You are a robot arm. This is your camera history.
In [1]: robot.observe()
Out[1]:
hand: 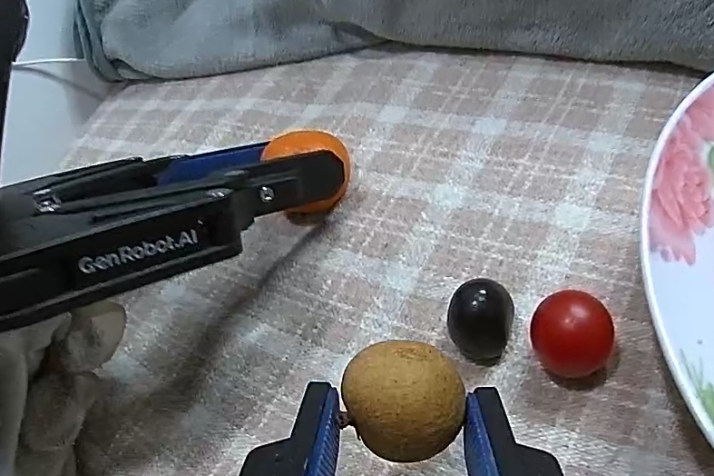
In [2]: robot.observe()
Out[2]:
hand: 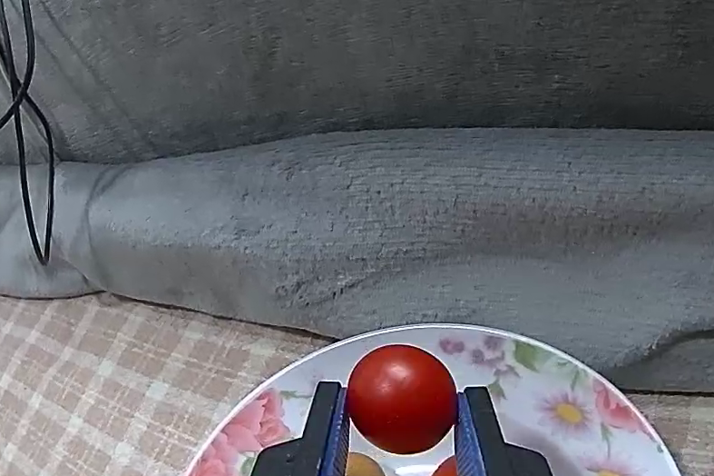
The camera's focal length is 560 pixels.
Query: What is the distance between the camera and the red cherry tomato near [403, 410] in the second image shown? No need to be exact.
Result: Around 0.11 meters.
